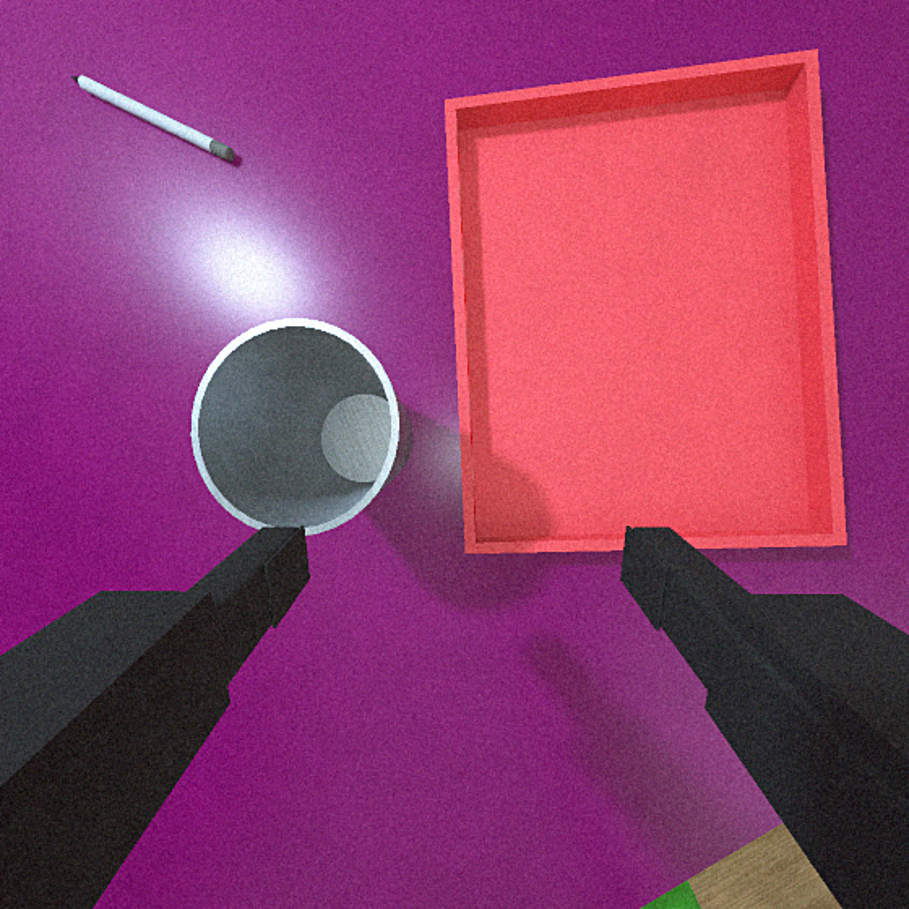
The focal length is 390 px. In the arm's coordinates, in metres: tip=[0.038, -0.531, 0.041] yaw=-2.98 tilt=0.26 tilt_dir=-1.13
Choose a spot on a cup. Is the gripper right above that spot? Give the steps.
Cup: at (297, 426)
Spot straight below the gripper: (477, 509)
Gap right in the image ≈ -0.098 m
Gap up in the image ≈ 0.047 m
Image right, in the arm's axes = (cos(yaw), sin(yaw)) = (cos(-2.98), sin(-2.98)) = (-0.987, -0.161)
Image up, in the arm's axes = (-sin(yaw), cos(yaw)) = (0.161, -0.987)
Move = gap right × image right + gap up × image up = -0.098 × (-0.987, -0.161) + 0.047 × (0.161, -0.987) = (0.104, -0.031) m
Goal = tip + move = (0.038, -0.531) + (0.104, -0.031) = (0.142, -0.562) m
Distance to move = √(0.104² + (-0.031)²) = 0.109 m
Lined up (within 0.02 m)? 0.109 ≥ 0.02, so no
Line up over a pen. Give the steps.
Pen: at (156, 117)
Spot straight below the gripper: (477, 509)
Gap right in the image ≈ -0.202 m
Gap up in the image ≈ 0.244 m
Image right, in the arm's axes = (cos(yaw), sin(yaw)) = (cos(-2.98), sin(-2.98)) = (-0.987, -0.161)
Image up, in the arm's axes = (-sin(yaw), cos(yaw)) = (0.161, -0.987)
Move = gap right × image right + gap up × image up = -0.202 × (-0.987, -0.161) + 0.244 × (0.161, -0.987) = (0.239, -0.208) m
Goal = tip + move = (0.038, -0.531) + (0.239, -0.208) = (0.277, -0.739) m
Distance to move = √(0.239² + (-0.208)²) = 0.317 m
Already lined up (within 0.02 m)? 0.317 ≥ 0.02, so no
